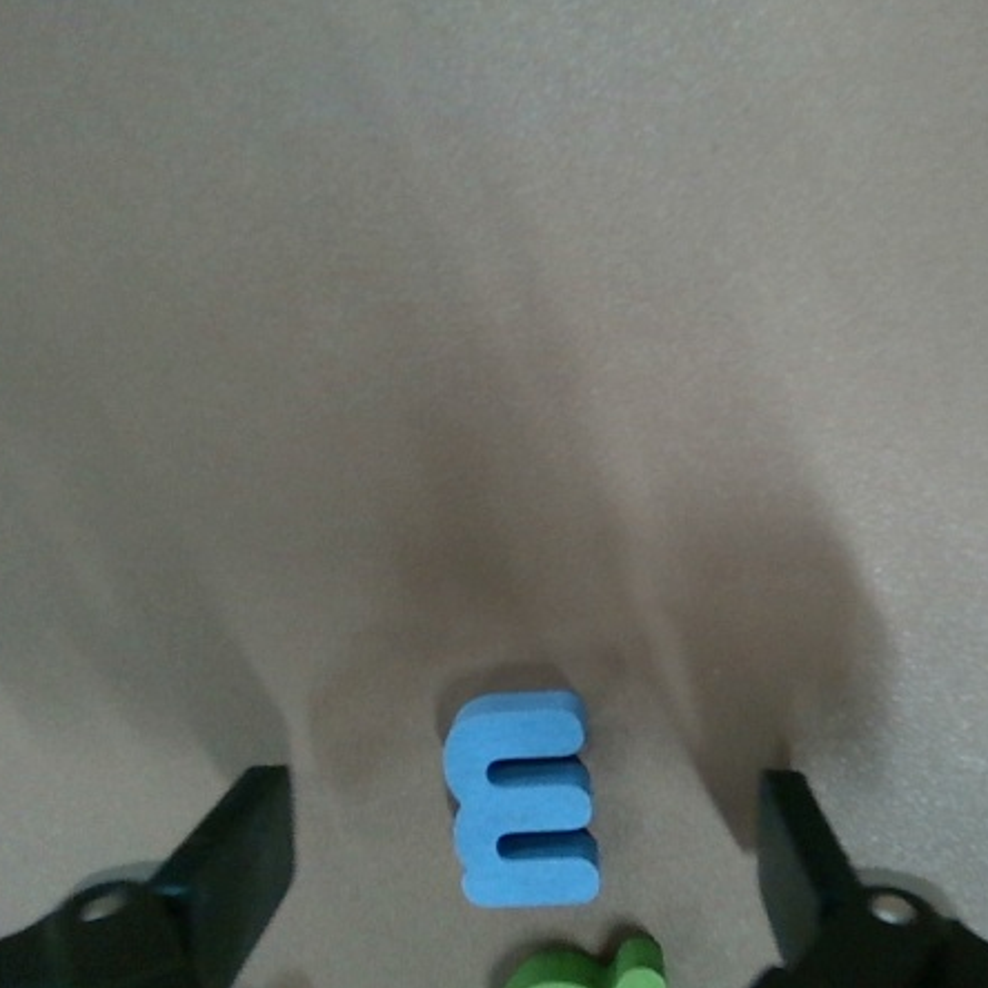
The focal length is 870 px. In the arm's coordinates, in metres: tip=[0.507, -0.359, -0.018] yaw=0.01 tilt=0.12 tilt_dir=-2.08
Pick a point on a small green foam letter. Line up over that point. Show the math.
Small green foam letter: pixel (586, 984)
Where the gripper would land: (524, 825)
Gap right in the image: about 0.012 m
Gap up in the image: about -0.021 m
Image right, in the arm's axes = (cos(yaw), sin(yaw)) = (cos(0.01), sin(0.01)) = (1.000, 0.010)
Image up, in the arm's axes = (-sin(yaw), cos(yaw)) = (-0.010, 1.000)
Move = gap right * image right + gap up * image up = 0.012 * (1.000, 0.010) + (-0.021) * (-0.010, 1.000) = (0.012, -0.021) m
Target = tip + move = (0.507, -0.359) + (0.012, -0.021) = (0.519, -0.380) m
Distance to move = sqrt(0.012^2 + (-0.021)^2) = 0.024 m
Already lined up (within 0.02 m)? 0.024 >= 0.02, so no
